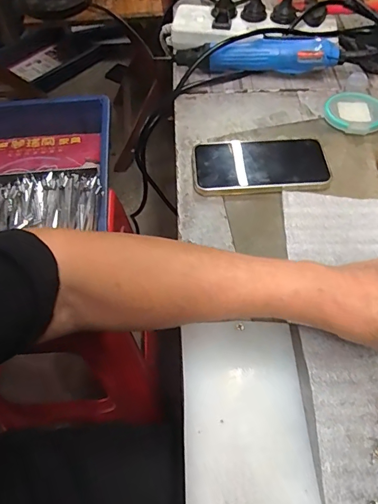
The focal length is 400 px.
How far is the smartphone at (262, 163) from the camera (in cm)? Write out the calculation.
Opposite edges: (193, 170), (326, 160)
Real size across the view ≈ 15.0 cm
Size in the image = √((326 - 193)² + (170 - 160)²) = 133 px
Depth = focal length × real size / size in the image = 400 × 15.0 / 133 = 45.1 cm
